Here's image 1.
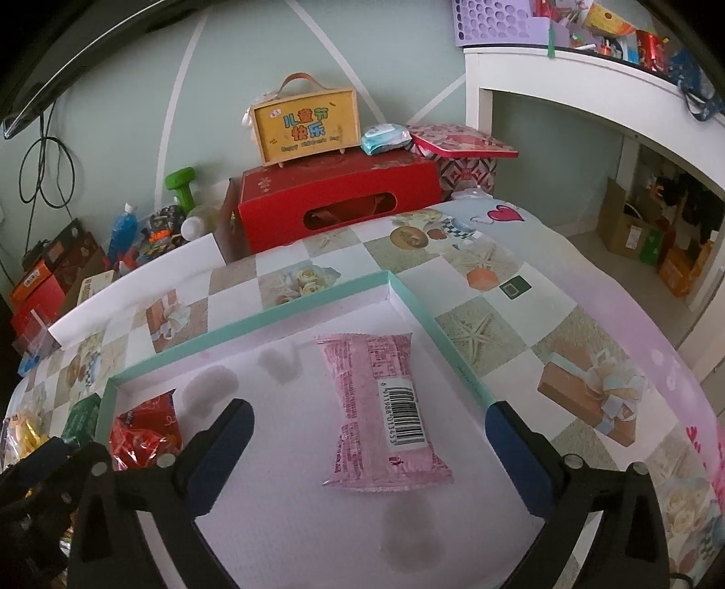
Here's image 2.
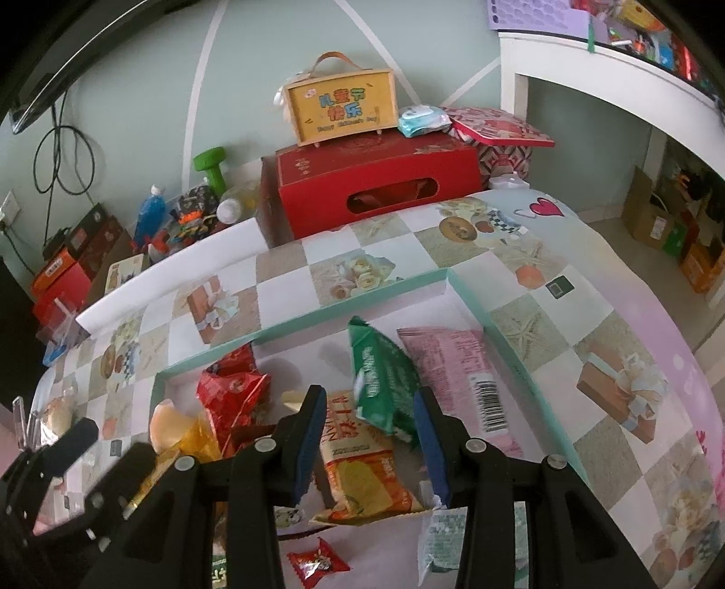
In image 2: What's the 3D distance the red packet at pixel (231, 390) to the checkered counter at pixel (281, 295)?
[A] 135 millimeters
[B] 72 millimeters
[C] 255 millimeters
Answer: A
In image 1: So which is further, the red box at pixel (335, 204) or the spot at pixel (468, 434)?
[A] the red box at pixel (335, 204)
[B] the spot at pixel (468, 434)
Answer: A
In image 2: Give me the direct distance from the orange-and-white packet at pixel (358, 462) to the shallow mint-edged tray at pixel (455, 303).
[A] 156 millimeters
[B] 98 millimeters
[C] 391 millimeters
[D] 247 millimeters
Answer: A
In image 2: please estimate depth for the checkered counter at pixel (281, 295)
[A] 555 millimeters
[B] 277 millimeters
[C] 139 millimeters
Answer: B
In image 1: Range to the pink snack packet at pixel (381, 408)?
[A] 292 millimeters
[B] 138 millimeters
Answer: B
